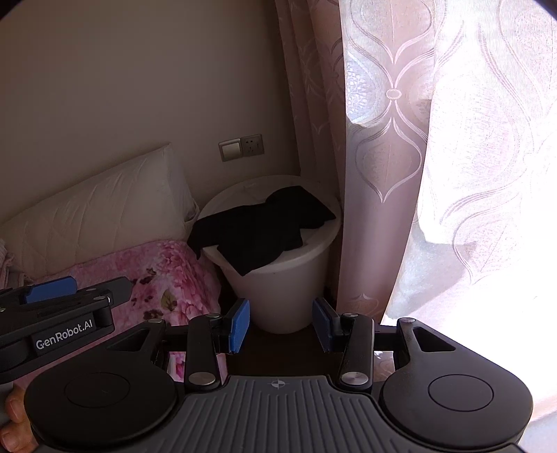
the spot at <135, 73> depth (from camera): 73 cm.
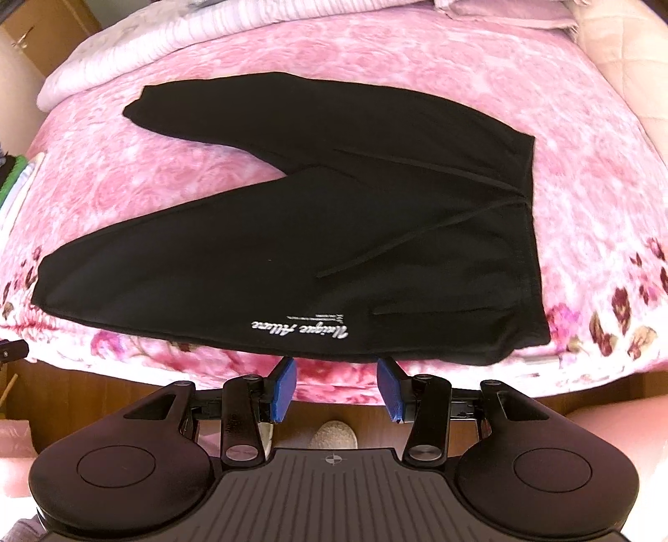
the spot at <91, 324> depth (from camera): 40 cm.
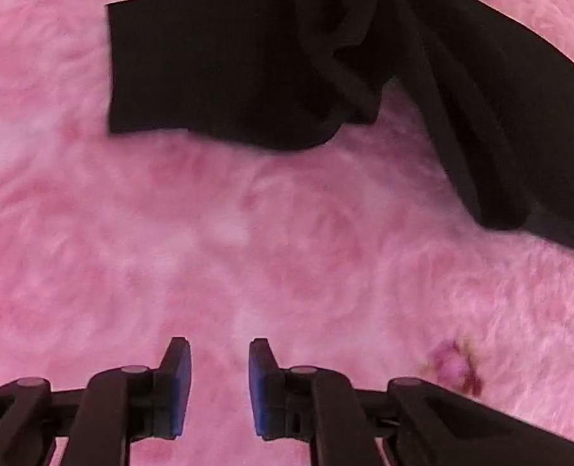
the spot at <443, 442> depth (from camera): 7 cm.
